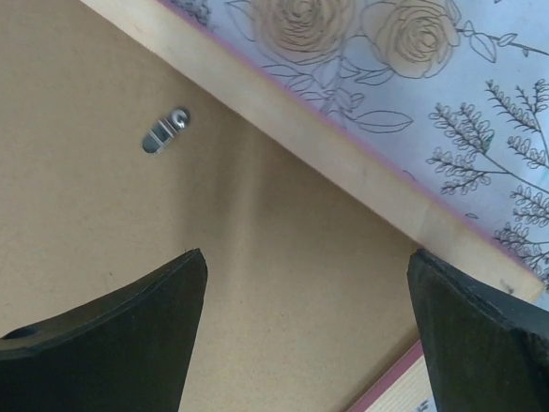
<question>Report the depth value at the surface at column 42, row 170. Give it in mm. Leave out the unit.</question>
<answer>184</answer>
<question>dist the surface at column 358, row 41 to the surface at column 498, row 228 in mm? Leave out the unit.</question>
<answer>89</answer>
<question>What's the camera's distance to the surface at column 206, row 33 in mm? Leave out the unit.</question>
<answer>150</answer>
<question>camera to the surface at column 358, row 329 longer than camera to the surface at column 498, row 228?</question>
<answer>Yes</answer>
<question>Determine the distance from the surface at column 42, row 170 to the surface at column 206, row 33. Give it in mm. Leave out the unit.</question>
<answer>96</answer>
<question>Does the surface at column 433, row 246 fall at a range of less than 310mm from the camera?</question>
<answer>Yes</answer>
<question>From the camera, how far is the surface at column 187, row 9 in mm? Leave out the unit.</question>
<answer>151</answer>
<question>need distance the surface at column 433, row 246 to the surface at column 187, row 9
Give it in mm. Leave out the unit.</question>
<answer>129</answer>
